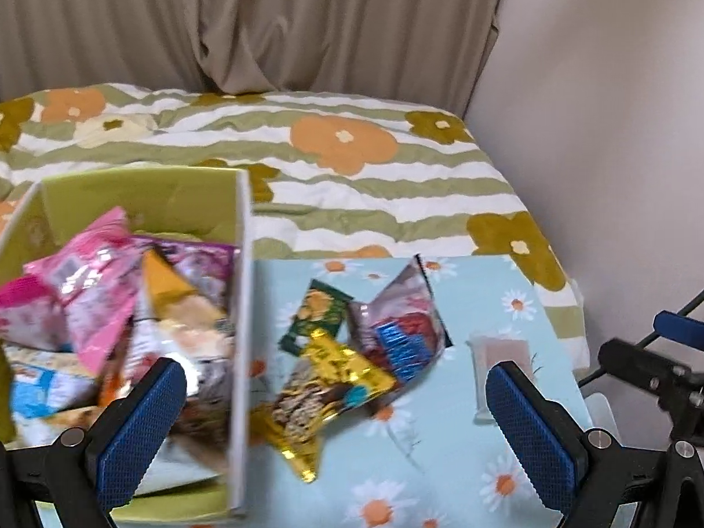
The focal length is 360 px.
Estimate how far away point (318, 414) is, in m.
0.27
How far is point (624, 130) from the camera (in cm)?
59.4
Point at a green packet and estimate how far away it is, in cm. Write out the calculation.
Location: (323, 307)
Endpoints: (297, 312), (337, 333)
Size in the image = √((337 - 297)² + (333 - 312)²) = 45 px
Physical size ≈ 5.1 cm
Distance from the camera = focal length × physical size / size in the image = 360 × 5.1 / 45 = 40.8 cm
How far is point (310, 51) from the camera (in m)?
1.11
